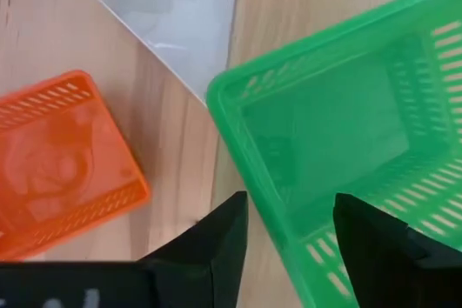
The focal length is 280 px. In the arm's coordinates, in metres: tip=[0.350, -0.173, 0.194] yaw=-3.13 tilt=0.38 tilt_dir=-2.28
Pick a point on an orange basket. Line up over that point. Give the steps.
Orange basket: at (70, 182)
Spot straight below the gripper: (229, 155)
Error right in the picture ≈ -0.152 m
Error up in the picture ≈ -0.023 m
Picture right, in the arm's axes = (cos(yaw), sin(yaw)) = (cos(-3.13), sin(-3.13)) = (-1.000, -0.012)
Picture up, in the arm's axes = (-sin(yaw), cos(yaw)) = (0.012, -1.000)
Move = error right × picture right + error up × picture up = -0.152 × (-1.000, -0.012) + (-0.023) × (0.012, -1.000) = (0.152, 0.025) m
New position = tip + move = (0.350, -0.173) + (0.152, 0.025) = (0.502, -0.148) m
Distance to move = √(0.152² + 0.025²) = 0.154 m
Lined up already (within 0.02 m)? 0.154 ≥ 0.02, so no
